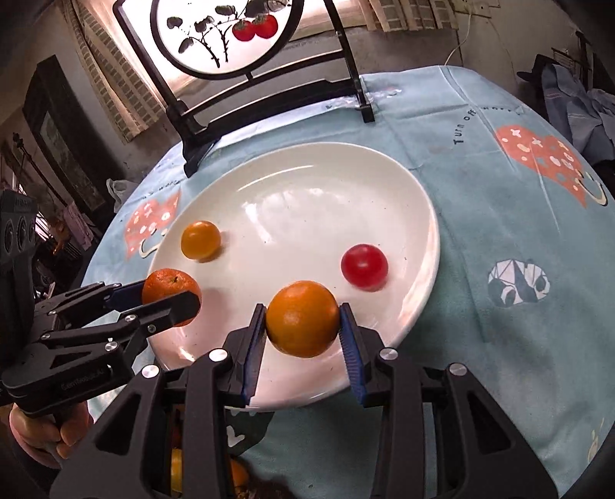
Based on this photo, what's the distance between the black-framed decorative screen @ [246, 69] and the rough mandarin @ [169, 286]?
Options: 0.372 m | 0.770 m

0.372 m

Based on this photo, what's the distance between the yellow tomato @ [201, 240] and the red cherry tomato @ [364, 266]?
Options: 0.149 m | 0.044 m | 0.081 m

0.149 m

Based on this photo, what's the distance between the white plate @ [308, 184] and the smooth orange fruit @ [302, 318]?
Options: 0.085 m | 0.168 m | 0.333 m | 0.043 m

0.168 m

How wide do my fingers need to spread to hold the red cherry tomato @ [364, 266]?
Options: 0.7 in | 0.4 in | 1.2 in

1.2 in

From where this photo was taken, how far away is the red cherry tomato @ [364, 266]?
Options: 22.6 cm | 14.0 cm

14.0 cm

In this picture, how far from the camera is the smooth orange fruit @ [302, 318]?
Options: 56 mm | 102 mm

102 mm

